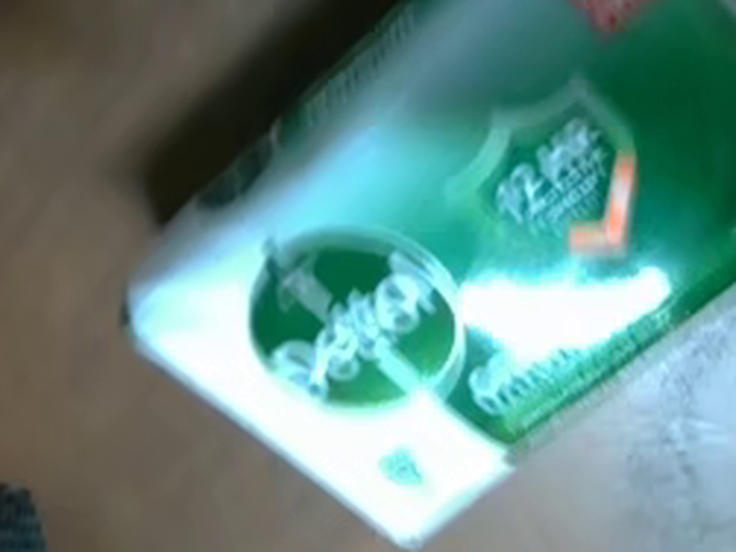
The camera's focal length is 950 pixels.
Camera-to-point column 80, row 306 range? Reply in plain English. That's 16.2 cm.
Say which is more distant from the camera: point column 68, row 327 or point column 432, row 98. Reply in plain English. My answer is point column 68, row 327.
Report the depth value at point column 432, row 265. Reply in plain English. Maybe 11.8 cm.
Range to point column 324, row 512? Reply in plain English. It's roughly 17.9 cm from the lens.
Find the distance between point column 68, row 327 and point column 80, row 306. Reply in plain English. roughly 0.5 cm
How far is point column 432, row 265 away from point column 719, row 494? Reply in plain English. ~8.7 cm
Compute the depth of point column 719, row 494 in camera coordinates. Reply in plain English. Around 17.0 cm.
